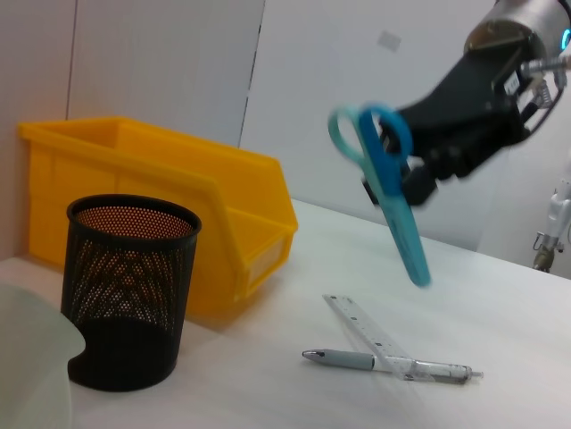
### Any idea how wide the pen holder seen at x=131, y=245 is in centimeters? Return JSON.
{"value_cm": 7.6}

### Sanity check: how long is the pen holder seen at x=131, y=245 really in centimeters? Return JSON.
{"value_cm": 12.9}

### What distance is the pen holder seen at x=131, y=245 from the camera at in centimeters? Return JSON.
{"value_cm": 31.1}

